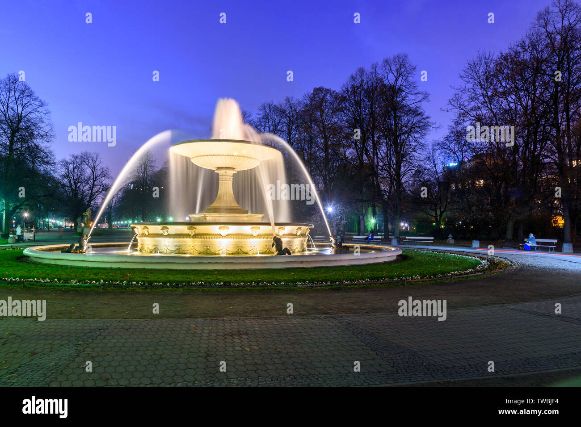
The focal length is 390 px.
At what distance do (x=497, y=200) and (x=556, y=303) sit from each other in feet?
82.7

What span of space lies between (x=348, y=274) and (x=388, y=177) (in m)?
25.4

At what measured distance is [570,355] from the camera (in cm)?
534

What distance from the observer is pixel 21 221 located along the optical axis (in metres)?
68.1

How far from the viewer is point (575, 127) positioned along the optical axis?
26.0 metres

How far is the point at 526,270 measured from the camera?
50.7ft

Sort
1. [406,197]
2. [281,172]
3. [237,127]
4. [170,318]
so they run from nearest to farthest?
1. [170,318]
2. [237,127]
3. [281,172]
4. [406,197]

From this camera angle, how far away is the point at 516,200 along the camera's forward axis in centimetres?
2984

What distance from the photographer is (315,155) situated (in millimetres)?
38250

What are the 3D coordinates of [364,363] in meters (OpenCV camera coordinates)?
(0.92, 1.88, 4.91)

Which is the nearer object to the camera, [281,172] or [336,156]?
[281,172]

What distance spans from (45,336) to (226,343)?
2.80 metres

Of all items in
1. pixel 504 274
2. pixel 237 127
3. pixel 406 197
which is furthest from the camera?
pixel 406 197

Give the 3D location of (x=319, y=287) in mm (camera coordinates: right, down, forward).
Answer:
(782, 2020, 10672)

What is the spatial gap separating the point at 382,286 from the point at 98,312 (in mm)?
7279

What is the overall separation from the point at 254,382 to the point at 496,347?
3.60 metres

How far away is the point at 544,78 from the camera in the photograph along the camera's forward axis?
28.2m

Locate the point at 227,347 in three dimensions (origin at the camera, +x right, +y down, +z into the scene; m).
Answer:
(-0.88, 1.87, 5.48)

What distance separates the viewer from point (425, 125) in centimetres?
3597

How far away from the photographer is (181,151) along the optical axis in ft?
59.2

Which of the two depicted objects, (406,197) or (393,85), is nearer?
(393,85)

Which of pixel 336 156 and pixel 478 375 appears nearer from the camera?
pixel 478 375

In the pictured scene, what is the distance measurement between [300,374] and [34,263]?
48.2 ft
